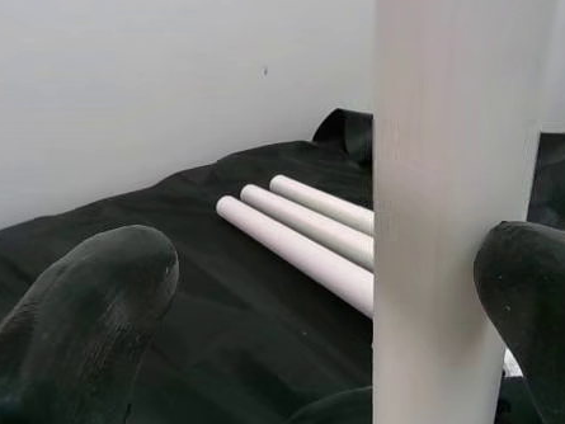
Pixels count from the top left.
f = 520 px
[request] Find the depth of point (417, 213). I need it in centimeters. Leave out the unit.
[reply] 10.0
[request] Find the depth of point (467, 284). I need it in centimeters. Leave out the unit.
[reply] 10.1
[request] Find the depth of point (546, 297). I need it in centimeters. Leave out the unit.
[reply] 7.7
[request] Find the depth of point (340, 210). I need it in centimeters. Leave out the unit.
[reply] 55.5
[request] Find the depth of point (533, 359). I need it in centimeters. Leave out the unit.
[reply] 8.0
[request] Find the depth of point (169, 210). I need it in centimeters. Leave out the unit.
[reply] 61.7
